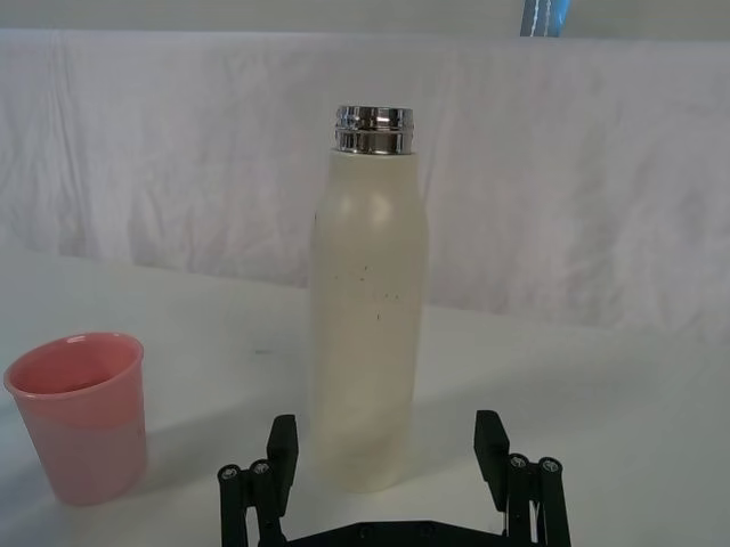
the pink cup lid longest visible dimension (inches) ... 4
